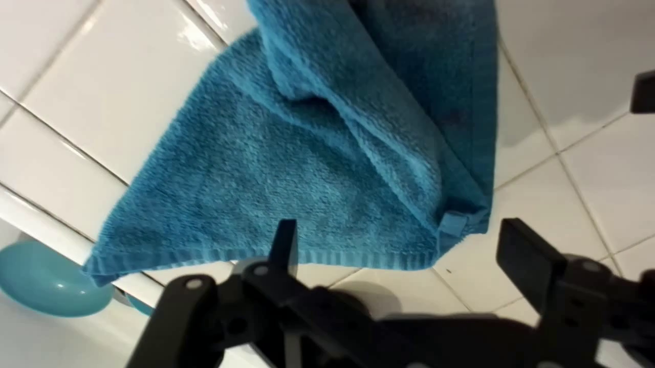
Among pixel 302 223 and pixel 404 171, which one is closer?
pixel 404 171

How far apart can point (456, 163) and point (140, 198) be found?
0.632 ft

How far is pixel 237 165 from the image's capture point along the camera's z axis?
0.23m

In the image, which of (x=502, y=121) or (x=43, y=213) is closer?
(x=502, y=121)

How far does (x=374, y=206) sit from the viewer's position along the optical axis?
0.806 ft

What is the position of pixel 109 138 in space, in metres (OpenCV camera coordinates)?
(-0.128, -0.028, 0.217)

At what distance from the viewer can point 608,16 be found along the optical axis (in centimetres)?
18.8

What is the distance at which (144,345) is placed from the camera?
0.09 metres

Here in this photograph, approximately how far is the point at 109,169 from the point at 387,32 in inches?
7.12

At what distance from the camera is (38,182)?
23.3 centimetres

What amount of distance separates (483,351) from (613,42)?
19.4cm

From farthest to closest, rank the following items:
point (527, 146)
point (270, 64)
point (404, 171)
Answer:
point (527, 146) → point (404, 171) → point (270, 64)

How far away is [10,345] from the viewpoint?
1.686 ft

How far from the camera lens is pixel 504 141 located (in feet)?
0.74

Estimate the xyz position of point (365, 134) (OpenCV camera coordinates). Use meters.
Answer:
(0.018, -0.027, 0.192)

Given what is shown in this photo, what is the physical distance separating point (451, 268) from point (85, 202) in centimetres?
26.0

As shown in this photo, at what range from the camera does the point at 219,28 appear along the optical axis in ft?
0.61

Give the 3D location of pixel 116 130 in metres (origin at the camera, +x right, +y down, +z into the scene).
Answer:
(-0.122, -0.032, 0.214)

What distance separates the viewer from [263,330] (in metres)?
0.12

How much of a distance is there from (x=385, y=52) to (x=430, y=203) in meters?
0.09

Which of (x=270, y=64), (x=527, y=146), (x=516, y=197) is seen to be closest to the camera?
(x=270, y=64)

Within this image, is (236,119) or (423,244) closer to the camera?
(236,119)

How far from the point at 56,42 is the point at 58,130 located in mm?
51
